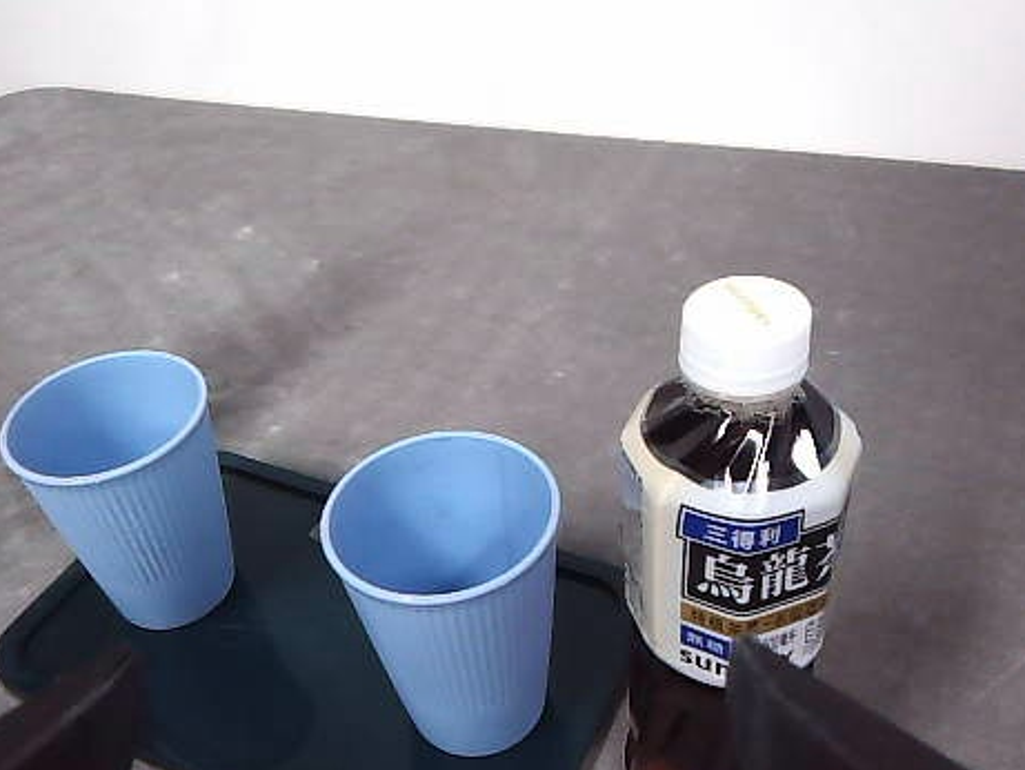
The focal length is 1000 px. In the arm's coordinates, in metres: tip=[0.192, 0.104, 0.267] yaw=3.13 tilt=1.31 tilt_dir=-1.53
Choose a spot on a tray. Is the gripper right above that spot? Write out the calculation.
Tray: pixel (263, 706)
Going straight down, the gripper lands: below the image
Offset right in the image ≈ -0.111 m
Offset up in the image ≈ 0.187 m
Image right, in the arm's axes = (cos(yaw), sin(yaw)) = (cos(3.13), sin(3.13)) = (-1.000, 0.012)
Image up, in the arm's axes = (-sin(yaw), cos(yaw)) = (-0.012, -1.000)
Move = offset right · image right + offset up · image up = -0.111 · (-1.000, 0.012) + 0.187 · (-0.012, -1.000) = (0.109, -0.188) m
Goal = tip + move = (0.192, 0.104) + (0.109, -0.188) = (0.301, -0.084) m
Distance to move = √(0.109² + (-0.188)²) = 0.217 m
Lined up (within 0.02 m)? 0.217 ≥ 0.02, so no
